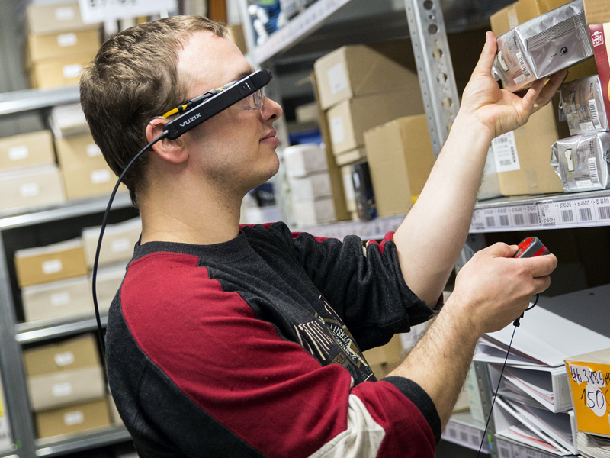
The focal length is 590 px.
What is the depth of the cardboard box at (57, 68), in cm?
310.5
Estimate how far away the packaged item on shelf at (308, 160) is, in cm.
198.4
